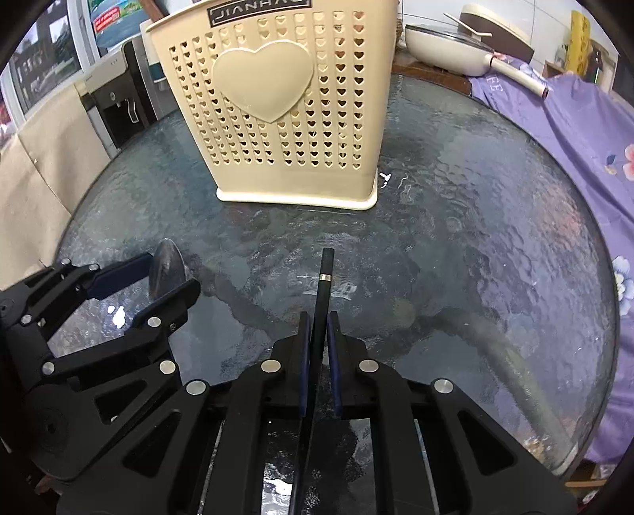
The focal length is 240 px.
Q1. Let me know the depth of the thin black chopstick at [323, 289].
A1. Approximately 13.5 cm

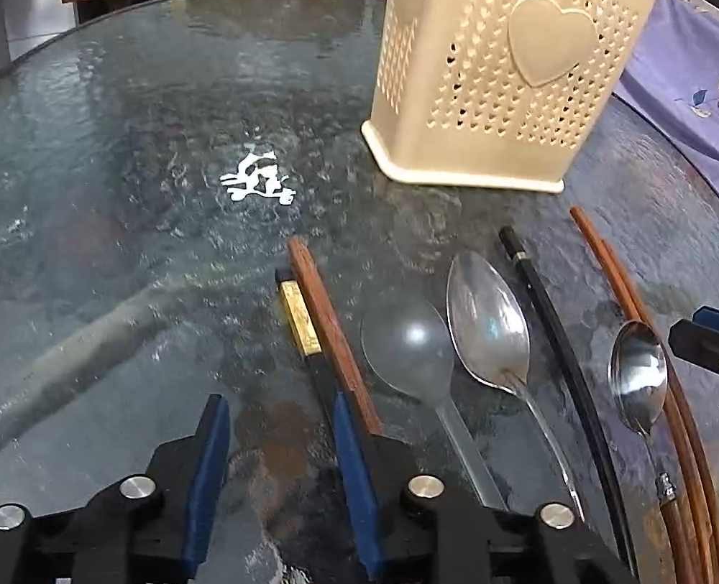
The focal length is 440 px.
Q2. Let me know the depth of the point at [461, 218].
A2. Approximately 23.2 cm

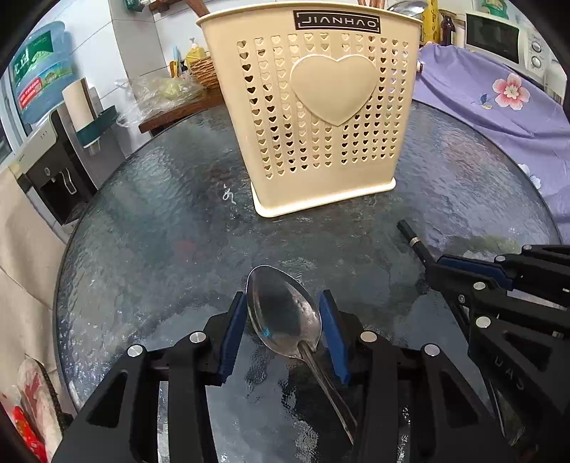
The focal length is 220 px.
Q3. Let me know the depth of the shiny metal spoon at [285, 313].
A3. Approximately 11.4 cm

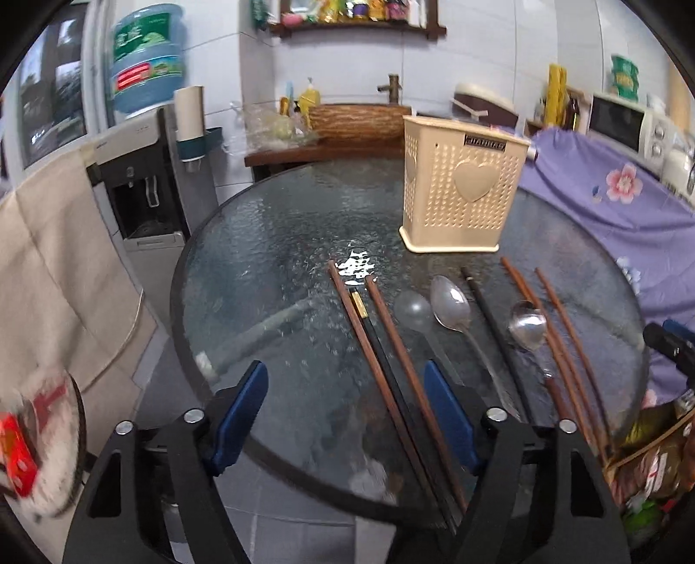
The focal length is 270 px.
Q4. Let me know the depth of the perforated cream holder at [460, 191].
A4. Approximately 26.1 cm

